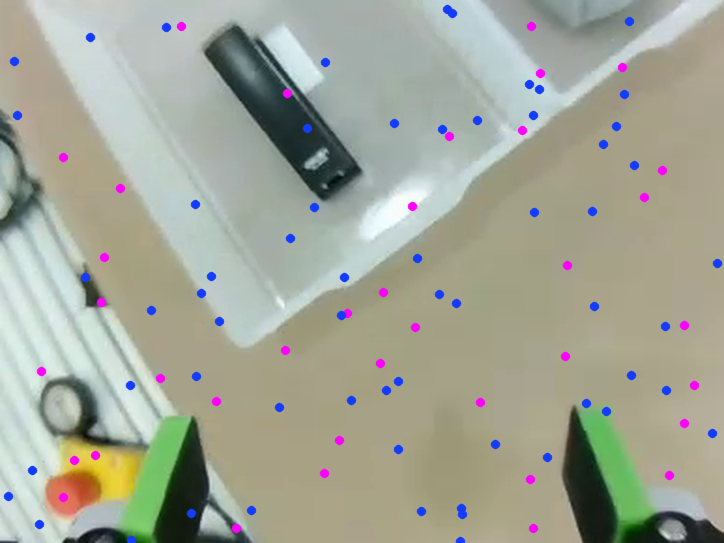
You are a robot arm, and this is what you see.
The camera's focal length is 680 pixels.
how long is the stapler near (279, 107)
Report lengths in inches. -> Roughly 4.7 inches.
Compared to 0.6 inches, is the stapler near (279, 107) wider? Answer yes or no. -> Yes.
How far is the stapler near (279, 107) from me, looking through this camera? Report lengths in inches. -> That's 15.5 inches.
